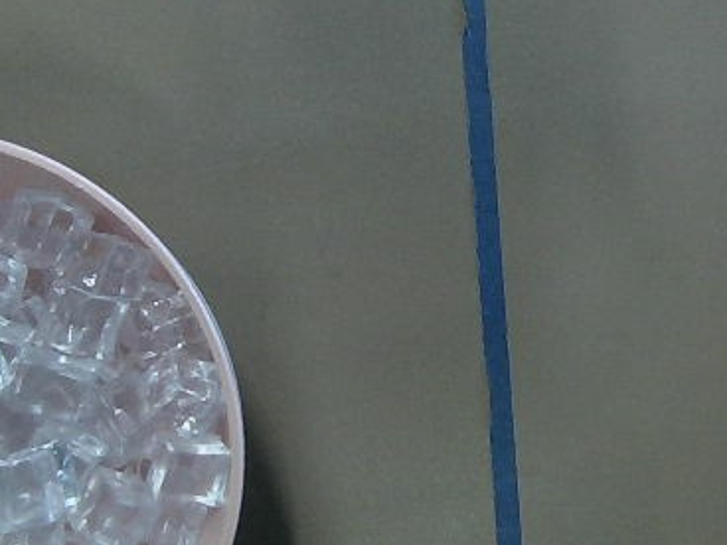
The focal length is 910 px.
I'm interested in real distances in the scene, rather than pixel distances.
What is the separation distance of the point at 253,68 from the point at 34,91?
90mm

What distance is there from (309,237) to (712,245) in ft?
0.53

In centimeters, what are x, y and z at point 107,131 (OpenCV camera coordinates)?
(-10.4, -5.7, 37.5)

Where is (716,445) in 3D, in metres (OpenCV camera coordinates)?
(0.142, 0.070, 0.364)

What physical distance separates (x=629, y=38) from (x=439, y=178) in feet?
0.30

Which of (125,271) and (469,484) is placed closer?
(125,271)

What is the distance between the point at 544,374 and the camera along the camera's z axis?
0.37 metres

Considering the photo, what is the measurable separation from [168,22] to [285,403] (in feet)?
0.53

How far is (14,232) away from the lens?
0.33 m

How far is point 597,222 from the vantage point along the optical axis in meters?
0.36

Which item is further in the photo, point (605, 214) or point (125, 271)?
point (605, 214)

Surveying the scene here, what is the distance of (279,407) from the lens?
1.228 feet

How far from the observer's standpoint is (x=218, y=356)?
0.916ft

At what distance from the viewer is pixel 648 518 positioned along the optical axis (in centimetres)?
36.7

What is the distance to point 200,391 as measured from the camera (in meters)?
0.32

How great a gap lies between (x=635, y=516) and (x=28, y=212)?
262 mm

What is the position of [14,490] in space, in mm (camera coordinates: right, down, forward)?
(-123, 77, 323)

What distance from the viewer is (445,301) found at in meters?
0.37

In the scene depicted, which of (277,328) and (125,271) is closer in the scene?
(125,271)

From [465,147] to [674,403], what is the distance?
0.13m

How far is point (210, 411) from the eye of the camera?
1.057ft
